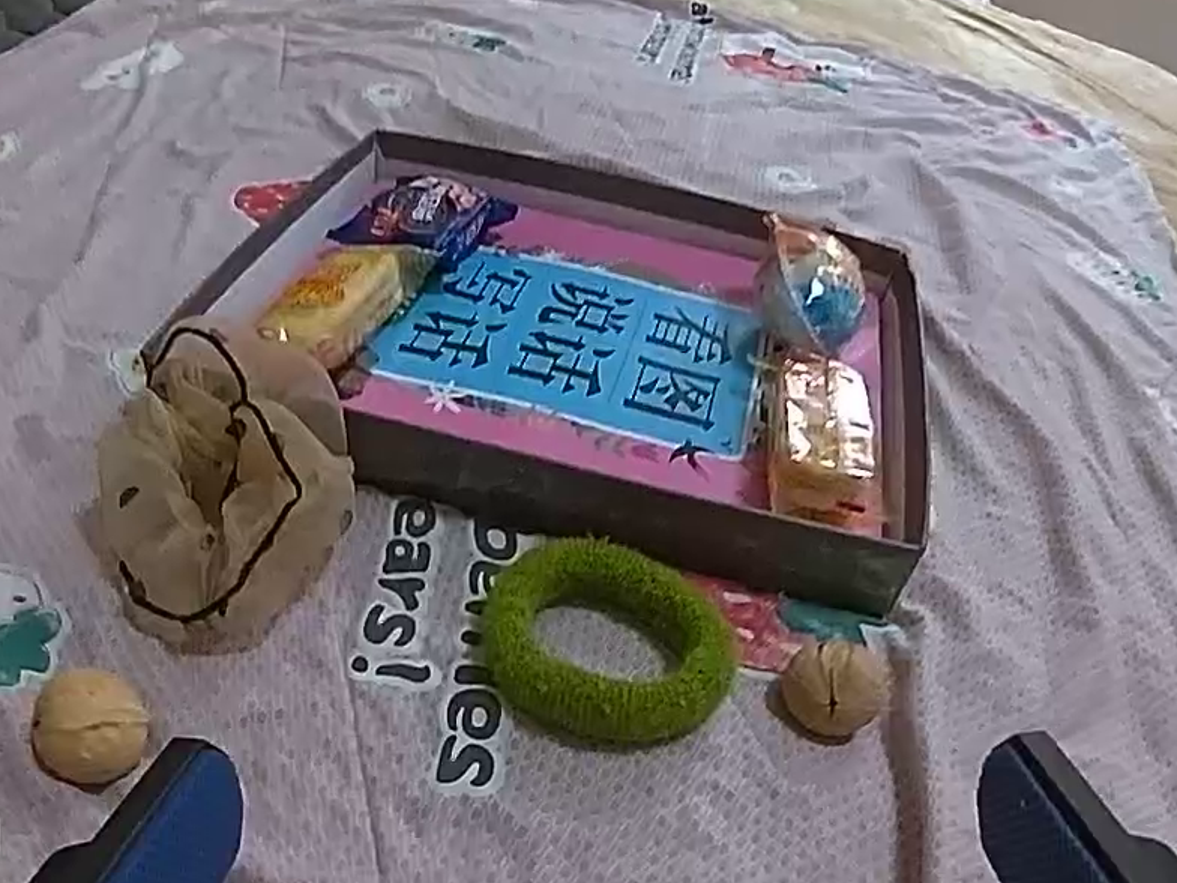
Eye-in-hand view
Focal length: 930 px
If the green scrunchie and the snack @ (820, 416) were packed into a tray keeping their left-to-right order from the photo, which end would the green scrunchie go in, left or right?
left
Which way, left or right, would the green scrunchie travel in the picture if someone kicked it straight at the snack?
right
